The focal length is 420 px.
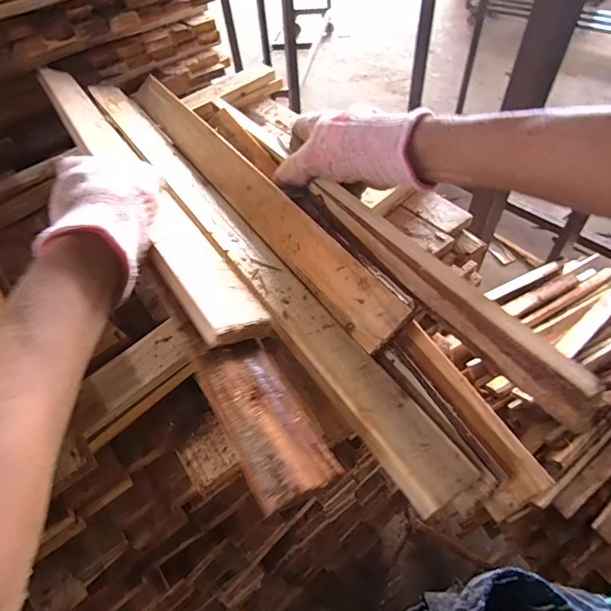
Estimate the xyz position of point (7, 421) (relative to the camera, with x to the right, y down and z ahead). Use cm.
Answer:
(-13.5, 5.3, 18.9)

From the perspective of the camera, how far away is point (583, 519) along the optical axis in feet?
2.783

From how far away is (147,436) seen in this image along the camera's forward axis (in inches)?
13.34

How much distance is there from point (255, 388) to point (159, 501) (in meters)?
0.210

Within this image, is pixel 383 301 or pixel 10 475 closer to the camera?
pixel 10 475

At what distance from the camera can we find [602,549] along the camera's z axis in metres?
0.847

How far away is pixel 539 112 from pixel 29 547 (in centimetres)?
37.5

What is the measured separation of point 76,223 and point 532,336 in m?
0.259

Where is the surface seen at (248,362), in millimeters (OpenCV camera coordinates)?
(-34, 34, 254)

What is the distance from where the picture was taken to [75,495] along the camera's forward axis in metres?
0.308

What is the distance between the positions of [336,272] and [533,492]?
7.30 inches

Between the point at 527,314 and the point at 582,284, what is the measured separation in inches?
8.57

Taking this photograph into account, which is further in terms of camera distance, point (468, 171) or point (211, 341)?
point (468, 171)

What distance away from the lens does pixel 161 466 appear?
378mm

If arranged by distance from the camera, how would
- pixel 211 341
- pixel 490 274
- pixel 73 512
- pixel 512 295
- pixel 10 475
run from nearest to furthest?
1. pixel 10 475
2. pixel 211 341
3. pixel 73 512
4. pixel 512 295
5. pixel 490 274

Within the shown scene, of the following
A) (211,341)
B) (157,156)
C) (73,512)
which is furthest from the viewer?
(157,156)

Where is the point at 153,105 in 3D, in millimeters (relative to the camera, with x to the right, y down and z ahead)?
(-191, -251, 525)

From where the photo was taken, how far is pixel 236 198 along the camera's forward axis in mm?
392

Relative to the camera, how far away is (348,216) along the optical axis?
0.339 meters

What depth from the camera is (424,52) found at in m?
2.020

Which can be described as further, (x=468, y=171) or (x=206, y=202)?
(x=206, y=202)

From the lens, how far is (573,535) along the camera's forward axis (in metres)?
0.865

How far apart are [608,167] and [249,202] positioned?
26.8cm
